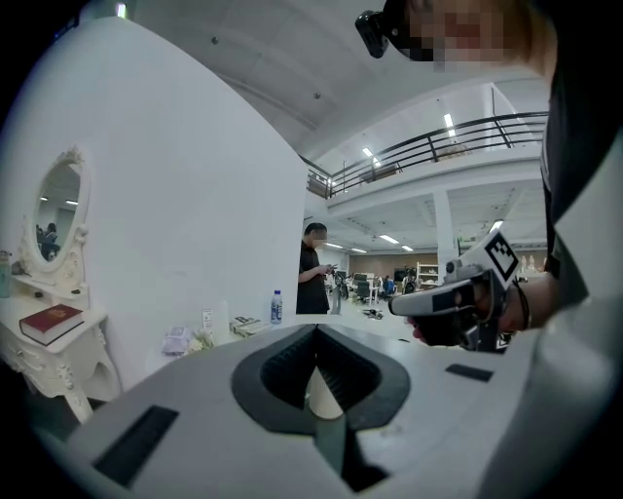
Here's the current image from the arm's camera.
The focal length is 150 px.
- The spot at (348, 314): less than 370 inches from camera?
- yes
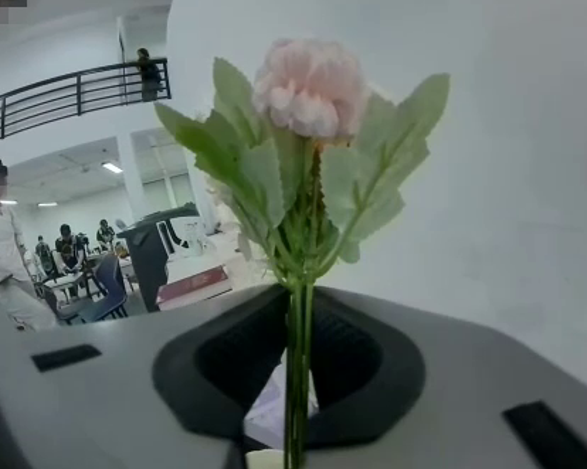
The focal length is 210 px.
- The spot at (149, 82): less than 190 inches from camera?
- yes
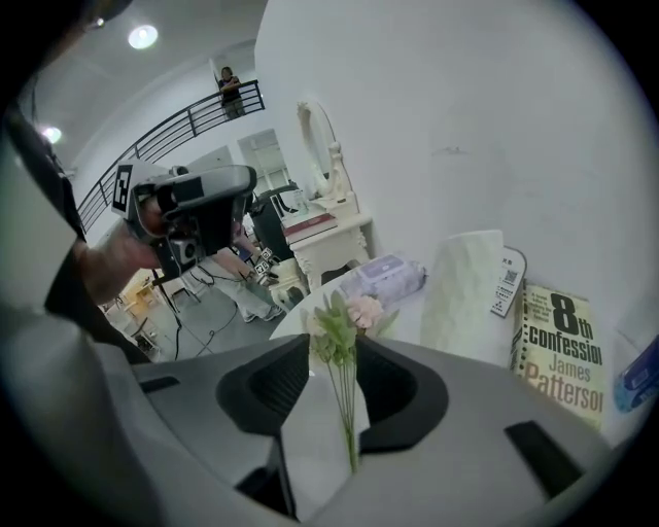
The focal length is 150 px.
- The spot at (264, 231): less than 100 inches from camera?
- yes
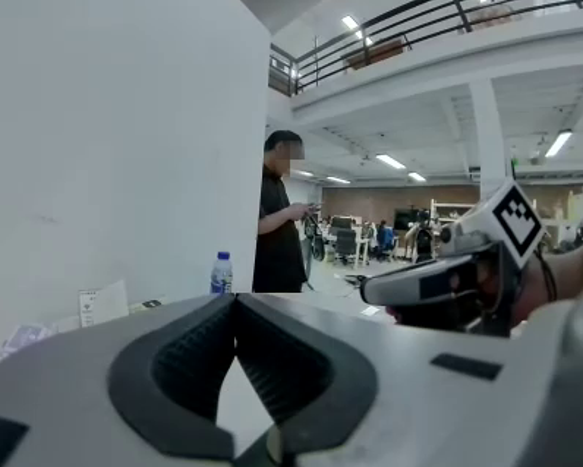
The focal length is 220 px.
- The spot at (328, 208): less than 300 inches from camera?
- yes
